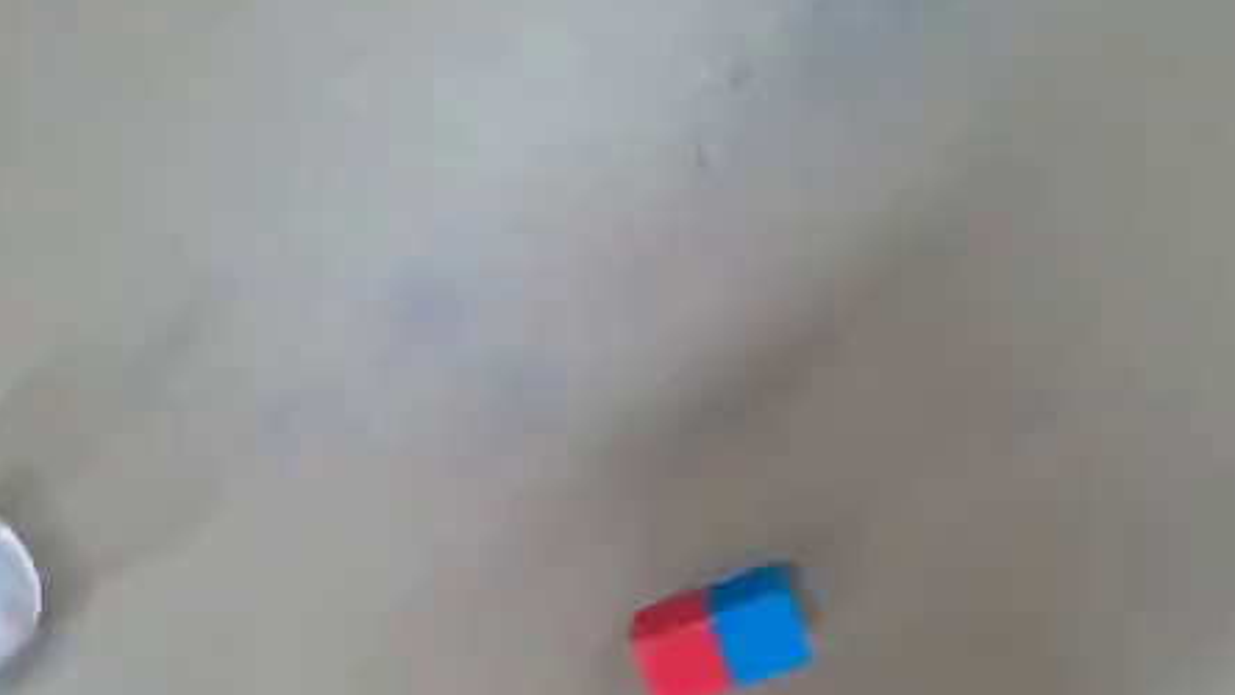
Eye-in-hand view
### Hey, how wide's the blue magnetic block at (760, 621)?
3.6 centimeters

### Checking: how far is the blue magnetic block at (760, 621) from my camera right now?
45.1 centimeters

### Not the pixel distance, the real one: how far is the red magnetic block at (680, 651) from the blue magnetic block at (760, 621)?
3.6 centimeters

